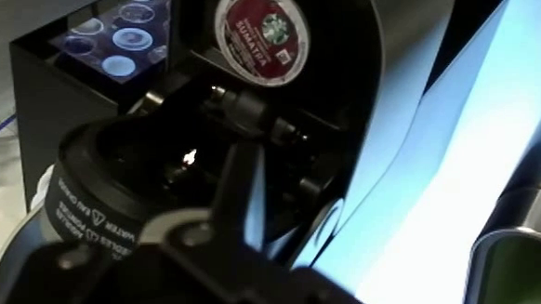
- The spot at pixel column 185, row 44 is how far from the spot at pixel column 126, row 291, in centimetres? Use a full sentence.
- The vector from the spot at pixel column 126, row 291 to the spot at pixel column 185, row 44 has a length of 25.5 centimetres.
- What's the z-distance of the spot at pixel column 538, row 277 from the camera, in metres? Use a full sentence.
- Relative to the camera, the spot at pixel column 538, row 277 sits at a depth of 0.482 metres.
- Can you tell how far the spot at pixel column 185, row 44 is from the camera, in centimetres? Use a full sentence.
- The spot at pixel column 185, row 44 has a depth from the camera of 35.5 centimetres.
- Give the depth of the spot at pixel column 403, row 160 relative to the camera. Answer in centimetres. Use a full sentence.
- The spot at pixel column 403, row 160 appears at a camera distance of 46.4 centimetres.
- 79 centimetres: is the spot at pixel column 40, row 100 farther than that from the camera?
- no
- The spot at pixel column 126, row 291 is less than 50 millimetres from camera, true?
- no
